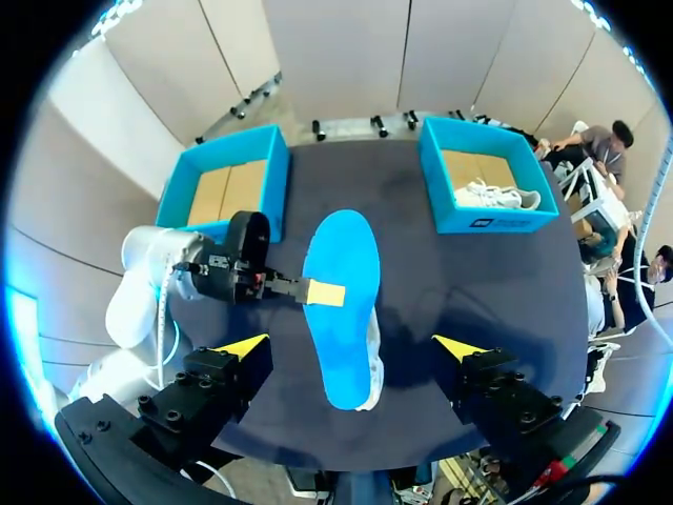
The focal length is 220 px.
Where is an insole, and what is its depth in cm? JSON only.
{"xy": [342, 257], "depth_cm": 25.4}
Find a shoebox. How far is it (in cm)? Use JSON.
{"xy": [443, 134], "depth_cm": 54.6}
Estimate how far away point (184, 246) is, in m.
0.217
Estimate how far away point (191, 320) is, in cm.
51.1
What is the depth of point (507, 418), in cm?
4.1
